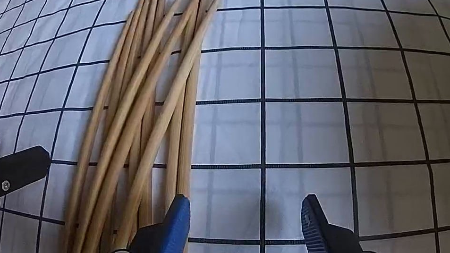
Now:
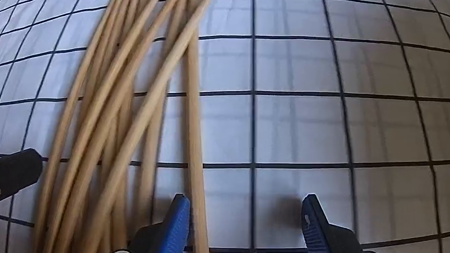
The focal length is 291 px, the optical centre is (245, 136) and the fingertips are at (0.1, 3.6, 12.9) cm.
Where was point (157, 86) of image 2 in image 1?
[172, 95]
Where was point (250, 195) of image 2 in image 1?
[260, 192]
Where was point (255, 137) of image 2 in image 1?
[264, 140]
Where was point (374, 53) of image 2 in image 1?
[375, 58]
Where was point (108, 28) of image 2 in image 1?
[128, 41]
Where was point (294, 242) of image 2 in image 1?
[299, 234]
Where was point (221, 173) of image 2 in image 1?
[230, 173]
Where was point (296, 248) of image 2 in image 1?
[301, 239]
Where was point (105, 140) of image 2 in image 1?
[130, 145]
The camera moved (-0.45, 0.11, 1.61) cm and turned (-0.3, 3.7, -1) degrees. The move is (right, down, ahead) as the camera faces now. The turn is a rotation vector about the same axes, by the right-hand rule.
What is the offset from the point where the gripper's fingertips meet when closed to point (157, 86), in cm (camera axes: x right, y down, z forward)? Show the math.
In image 1: (172, 95)
Lens distortion: small
With the camera's turn undone = (172, 95) rotated by (0.3, -3.7, 1) degrees = (152, 91)
Shift in x = 152 - 157 = -5 px, too small to triangulate
Depth ≈ 14.3 cm
Right of the camera ≈ -4.5 cm
Down from the camera ≈ -2.6 cm
From the fingertips = (right, down, depth) - fingertips = (-4.5, -2.6, 14.3) - (0.1, 3.6, 12.9) = (-4.6, -6.2, 1.4) cm
Between the fingers? no
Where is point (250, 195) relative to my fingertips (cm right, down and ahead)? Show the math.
In image 1: (260, 192)
Lens distortion: small
With the camera's turn undone = (260, 192) rotated by (0.3, -3.7, 1) degrees = (240, 190)
Shift in x = 240 - 250 = -10 px
Pixels from centre = 240 - 245 = -5 px
Depth = (focal length × move right - pixels from centre × move ahead) / shift = (291 × (-0.45) - (-5) × 1.61) / (-10) = (-130.95 - (-8.05)) / (-10) = -122.9 / (-10) = 12.3 cm
Right of the camera = (x - centre x) × depth / focal length = (250 - 245) × 12.3 / 291 = 0.2 cm
Down from the camera = (y - centre y) × depth / focal length = (195 - 136) × 12.3 / 291 = 2.5 cm
From the fingertips = (right, down, depth) - fingertips = (0.2, 2.5, 12.3) - (0.1, 3.6, 12.9) = (0.1, -1.1, -0.6) cm
Between the fingers? maybe
